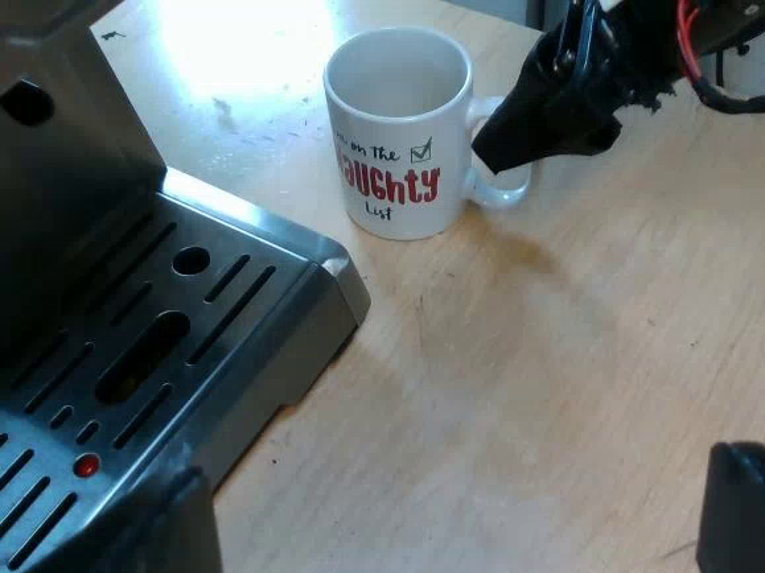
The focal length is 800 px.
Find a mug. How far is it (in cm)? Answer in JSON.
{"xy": [397, 132], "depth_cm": 41.4}
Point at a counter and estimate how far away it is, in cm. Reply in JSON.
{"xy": [555, 370], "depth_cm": 43.3}
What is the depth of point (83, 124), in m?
0.388
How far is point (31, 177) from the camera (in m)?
0.372
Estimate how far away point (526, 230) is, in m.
0.491
